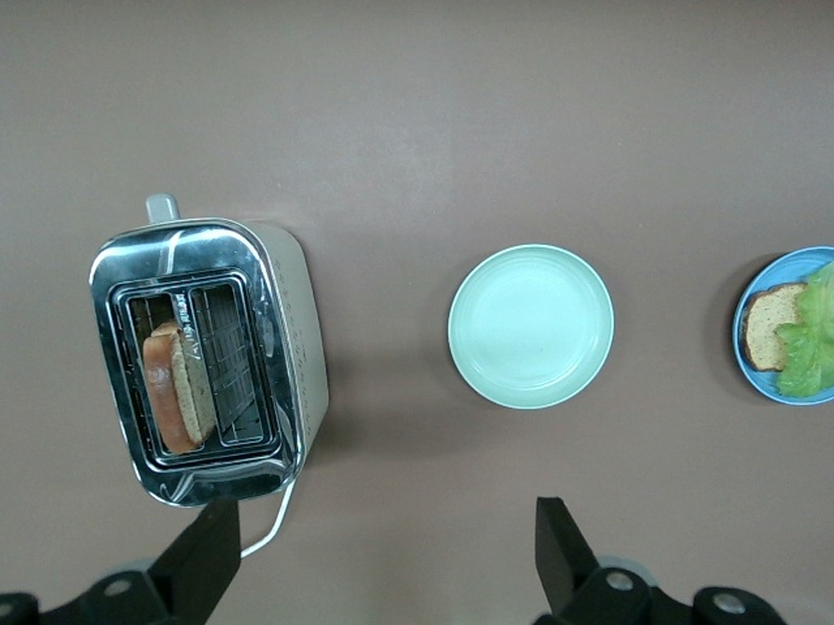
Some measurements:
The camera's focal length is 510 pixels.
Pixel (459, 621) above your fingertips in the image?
no

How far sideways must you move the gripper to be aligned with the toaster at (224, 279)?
left 15.2 cm

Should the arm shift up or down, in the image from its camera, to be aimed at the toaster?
up

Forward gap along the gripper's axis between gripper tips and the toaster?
25.8 cm

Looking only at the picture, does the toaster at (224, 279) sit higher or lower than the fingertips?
higher

